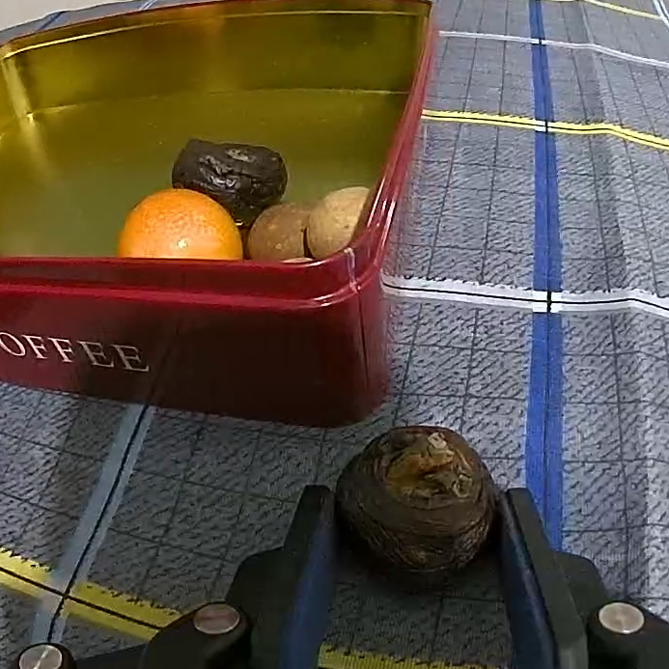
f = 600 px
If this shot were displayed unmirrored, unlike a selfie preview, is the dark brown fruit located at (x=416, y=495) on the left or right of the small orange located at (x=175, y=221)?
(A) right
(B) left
A
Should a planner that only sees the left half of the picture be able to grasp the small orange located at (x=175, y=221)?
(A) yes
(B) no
A
